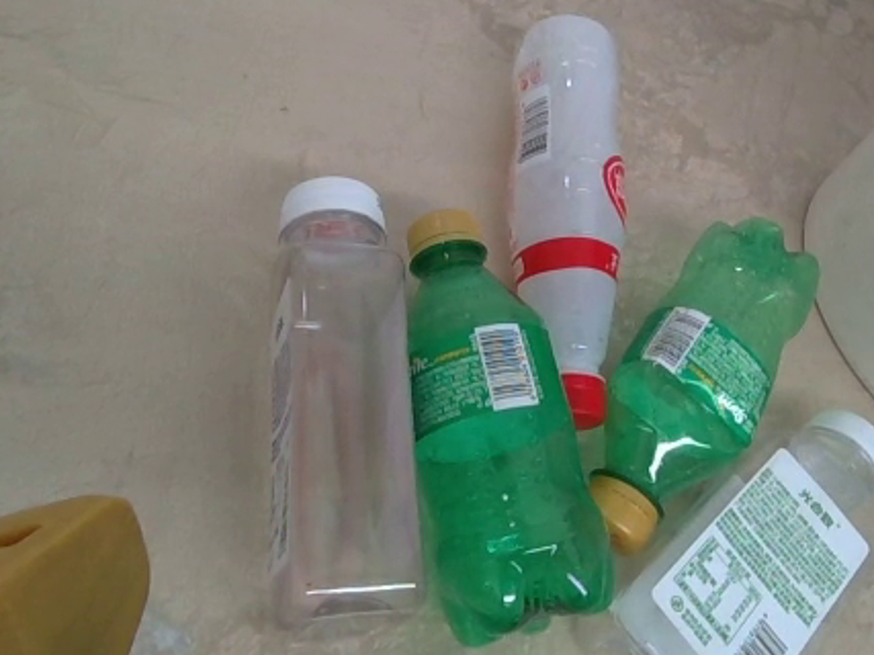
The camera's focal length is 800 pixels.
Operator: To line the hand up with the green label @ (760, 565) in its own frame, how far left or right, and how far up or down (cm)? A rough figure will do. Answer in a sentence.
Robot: The sideways and vertical offset from the gripper's axis to the green label @ (760, 565) is 9cm to the right and 17cm down.
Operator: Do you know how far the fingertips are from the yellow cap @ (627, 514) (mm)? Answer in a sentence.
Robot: The yellow cap @ (627, 514) lies roughly 219mm from the fingertips.
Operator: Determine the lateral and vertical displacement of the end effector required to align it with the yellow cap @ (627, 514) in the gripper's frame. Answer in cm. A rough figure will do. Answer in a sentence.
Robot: In the end effector's frame, pointing the fingers straight at the yellow cap @ (627, 514) calls for a shift of 4cm to the right and 15cm down.
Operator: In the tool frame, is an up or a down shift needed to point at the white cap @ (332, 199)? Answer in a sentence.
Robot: To aim directly at the white cap @ (332, 199), the end effector must shift, in its own frame, down.
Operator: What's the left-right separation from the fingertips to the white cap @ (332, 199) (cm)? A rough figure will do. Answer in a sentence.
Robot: Laterally, the white cap @ (332, 199) lies away from the gripper tips by 8cm to the left.
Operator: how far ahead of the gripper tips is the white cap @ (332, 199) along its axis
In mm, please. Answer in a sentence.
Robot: The along-axis distance from the fingertips to the white cap @ (332, 199) works out to 207mm.
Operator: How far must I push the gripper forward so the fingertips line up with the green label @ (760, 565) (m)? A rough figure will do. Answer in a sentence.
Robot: The forward distance from the fingertips along the tool axis to the green label @ (760, 565) is 0.14m.
